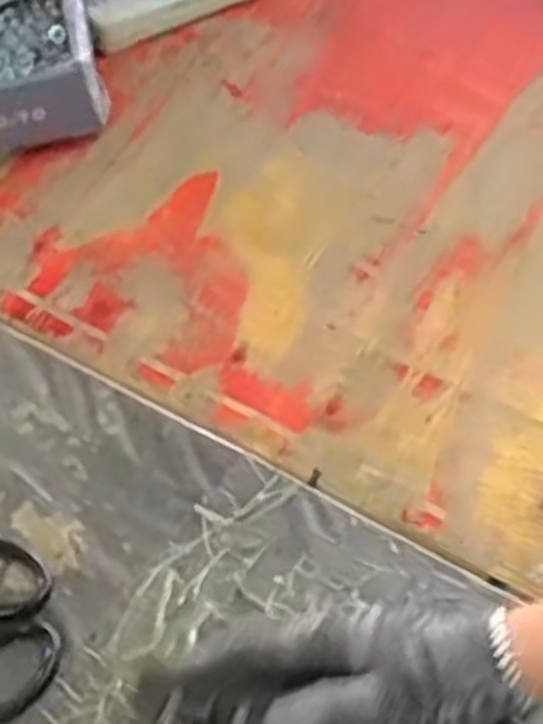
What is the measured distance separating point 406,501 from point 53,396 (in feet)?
0.819

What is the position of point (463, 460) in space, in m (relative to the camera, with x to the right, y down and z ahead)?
(0.124, 0.064, 0.617)

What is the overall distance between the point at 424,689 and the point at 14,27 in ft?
2.303

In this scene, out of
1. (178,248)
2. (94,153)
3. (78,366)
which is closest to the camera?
(78,366)

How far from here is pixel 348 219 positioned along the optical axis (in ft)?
2.435

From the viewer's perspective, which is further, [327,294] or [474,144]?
[474,144]

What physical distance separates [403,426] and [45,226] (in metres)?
0.335

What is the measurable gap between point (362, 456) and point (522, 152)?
33.0 centimetres

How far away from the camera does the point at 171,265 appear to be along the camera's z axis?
719mm

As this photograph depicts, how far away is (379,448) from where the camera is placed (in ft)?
2.042

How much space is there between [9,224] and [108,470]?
0.251m

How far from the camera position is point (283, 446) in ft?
2.048

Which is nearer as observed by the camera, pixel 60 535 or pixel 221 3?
pixel 60 535

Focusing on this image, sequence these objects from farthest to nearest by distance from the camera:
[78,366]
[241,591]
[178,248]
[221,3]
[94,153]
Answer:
[221,3] → [94,153] → [178,248] → [78,366] → [241,591]

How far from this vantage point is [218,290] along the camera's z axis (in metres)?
0.708

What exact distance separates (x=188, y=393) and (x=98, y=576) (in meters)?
0.147

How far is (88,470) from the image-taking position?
0.609 meters

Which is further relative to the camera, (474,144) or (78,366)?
(474,144)

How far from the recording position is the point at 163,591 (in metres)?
0.552

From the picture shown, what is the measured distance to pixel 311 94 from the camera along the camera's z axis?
863 millimetres

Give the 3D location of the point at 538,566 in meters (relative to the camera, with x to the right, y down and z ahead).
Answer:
(0.160, 0.123, 0.570)

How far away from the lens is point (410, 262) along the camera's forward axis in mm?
722

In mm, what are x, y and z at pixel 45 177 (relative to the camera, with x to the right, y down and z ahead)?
(-188, -152, 786)
